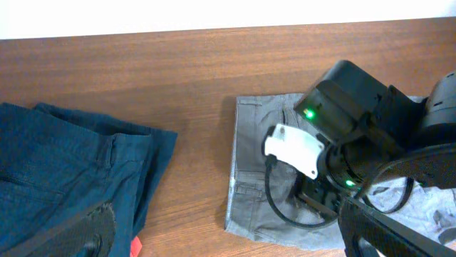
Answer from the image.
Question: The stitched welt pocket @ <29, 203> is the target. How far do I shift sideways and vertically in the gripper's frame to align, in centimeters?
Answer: left 25.1 / down 13.9

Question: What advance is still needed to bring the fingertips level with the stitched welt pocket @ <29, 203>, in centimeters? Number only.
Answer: 14.7

